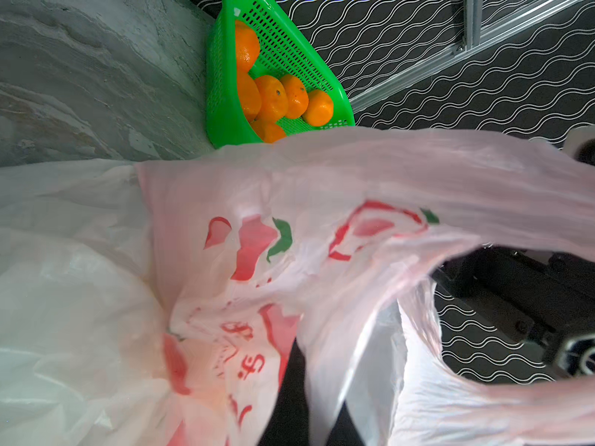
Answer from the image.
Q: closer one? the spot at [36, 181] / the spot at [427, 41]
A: the spot at [36, 181]
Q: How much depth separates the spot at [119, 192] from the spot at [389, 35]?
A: 32.0 centimeters
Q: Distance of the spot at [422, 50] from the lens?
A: 65.1 centimeters
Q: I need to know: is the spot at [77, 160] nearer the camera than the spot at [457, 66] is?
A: yep
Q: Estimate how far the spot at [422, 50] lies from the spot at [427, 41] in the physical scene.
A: 3.1 centimeters
